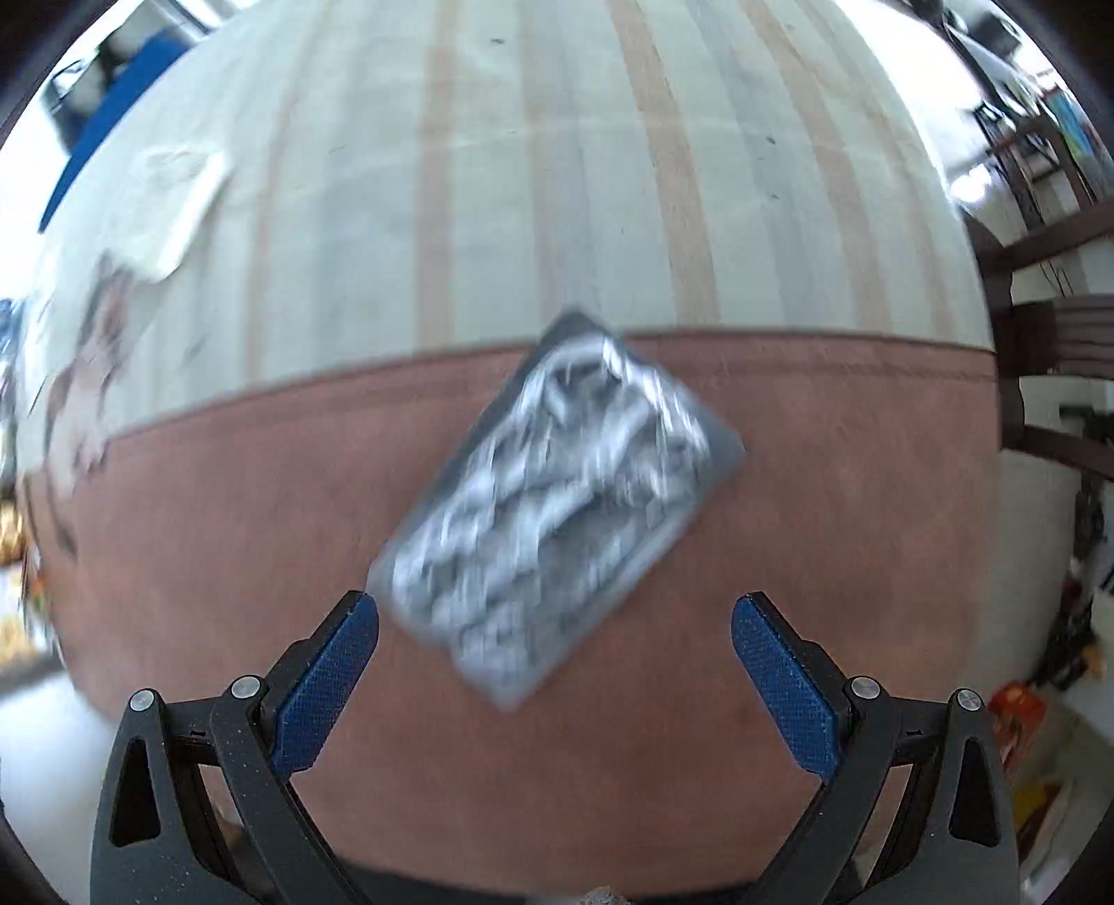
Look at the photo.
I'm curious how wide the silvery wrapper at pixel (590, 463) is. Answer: 6.3cm.
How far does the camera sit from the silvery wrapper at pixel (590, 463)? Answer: 11.3cm.
